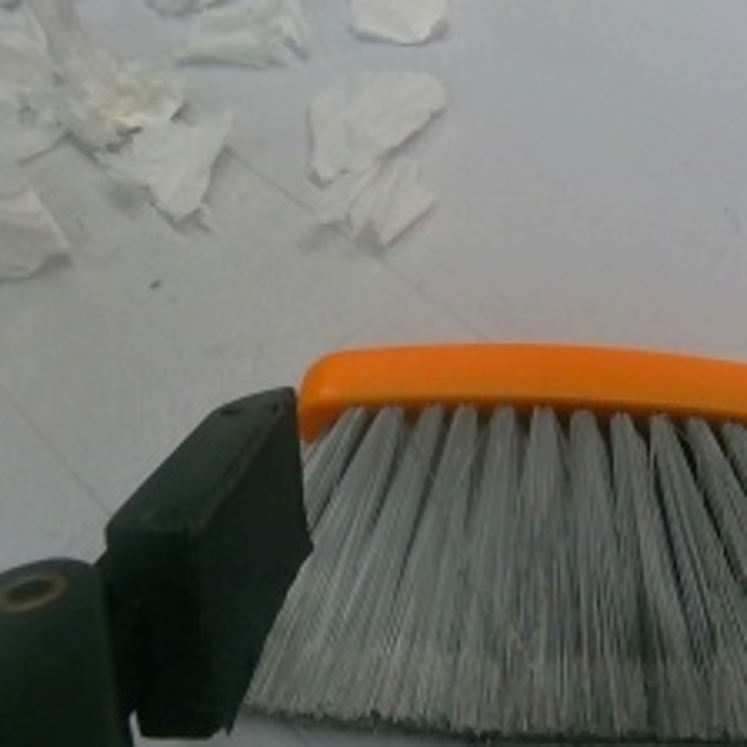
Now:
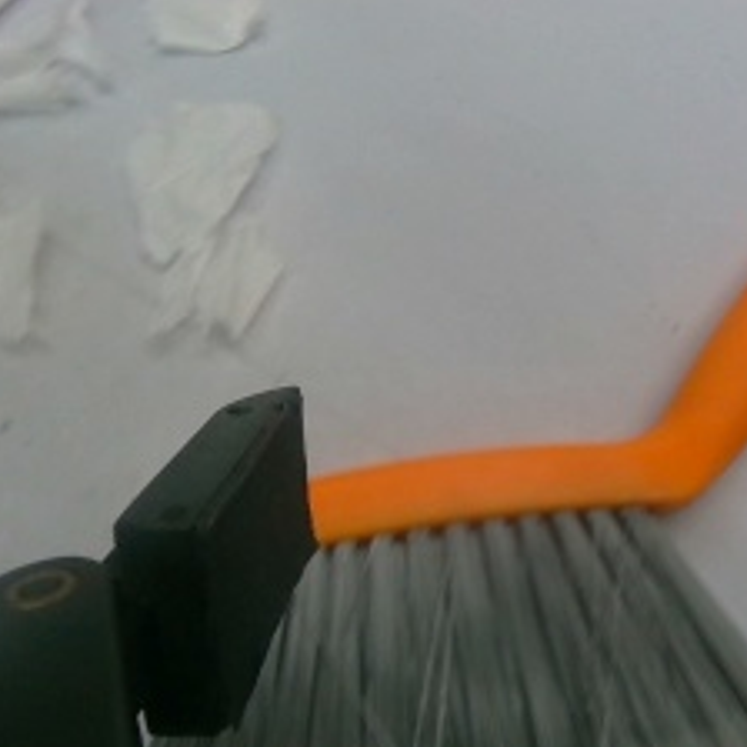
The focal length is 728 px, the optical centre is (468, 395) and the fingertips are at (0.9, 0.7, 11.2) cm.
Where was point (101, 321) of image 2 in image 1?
[261, 217]
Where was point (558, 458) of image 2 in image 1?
[663, 366]
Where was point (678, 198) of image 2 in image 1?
out of view
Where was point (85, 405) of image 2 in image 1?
[231, 279]
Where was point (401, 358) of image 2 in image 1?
[536, 287]
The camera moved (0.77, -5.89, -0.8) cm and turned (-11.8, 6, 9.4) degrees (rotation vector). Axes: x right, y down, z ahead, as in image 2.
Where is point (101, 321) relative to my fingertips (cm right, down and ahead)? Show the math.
Same point in image 1: (261, 217)
Lens distortion: small
Without the rotation = (261, 217) rotated by (11.8, -6, -9.4) degrees = (114, 85)
Shift in y = 85 - 321 = -236 px
Pixels from centre = 85 - 395 = -310 px
Depth = (focal length · move down - pixels from centre · move ahead) / shift = (728 · (-5.89) - (-310) · (-0.8)) / (-236) = (-4287.92 - 248) / (-236) = -4535.92 / (-236) = 19.2 cm
Right of the camera = (x - centre x) · depth / focal length = (101 - 468) · 19.2 / 728 = -9.7 cm
Down from the camera = (y - centre y) · depth / focal length = (321 - 395) · 19.2 / 728 = -2.0 cm
Offset = (right, down, depth) - fingertips = (-9.7, -2.0, 19.2) - (0.9, 0.7, 11.2) = (-10.6, -2.7, 8.0) cm
Between the fingers? no
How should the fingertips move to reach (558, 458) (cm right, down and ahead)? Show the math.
Same point in image 1: (663, 366)
Lens distortion: small
Without the rotation = (663, 366) rotated by (11.8, -6, -9.4) degrees = (569, 189)
Shift in y = 189 - 458 = -269 px
Pixels from centre = 189 - 395 = -206 px
Depth = (focal length · move down - pixels from centre · move ahead) / shift = (728 · (-5.89) - (-206) · (-0.8)) / (-269) = (-4287.92 - 164.8) / (-269) = -4452.72 / (-269) = 16.6 cm
Right of the camera = (x - centre x) · depth / focal length = (558 - 468) · 16.6 / 728 = 2.1 cm
Down from the camera = (y - centre y) · depth / focal length = (458 - 395) · 16.6 / 728 = 1.4 cm
Offset = (right, down, depth) - fingertips = (2.1, 1.4, 16.6) - (0.9, 0.7, 11.2) = (1.2, 0.7, 5.4) cm
Between the fingers? no
